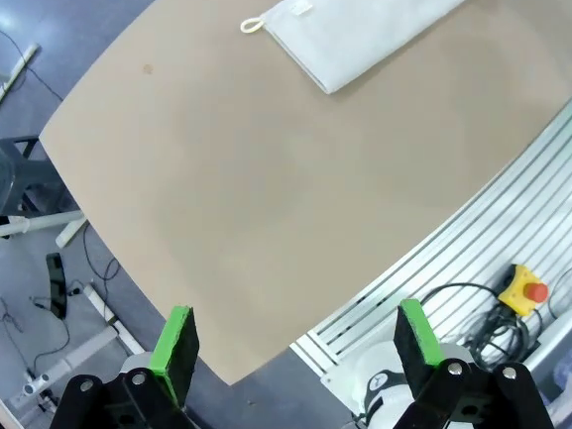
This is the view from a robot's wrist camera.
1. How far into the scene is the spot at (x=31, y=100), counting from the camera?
152.9 centimetres
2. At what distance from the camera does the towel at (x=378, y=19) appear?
48.5 centimetres
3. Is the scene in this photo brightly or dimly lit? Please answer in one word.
Brightly
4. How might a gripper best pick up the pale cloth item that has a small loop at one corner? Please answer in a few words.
Pinch it gently by the loop.
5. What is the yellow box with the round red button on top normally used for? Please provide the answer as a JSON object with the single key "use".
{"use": "stopping a machine in an emergency"}
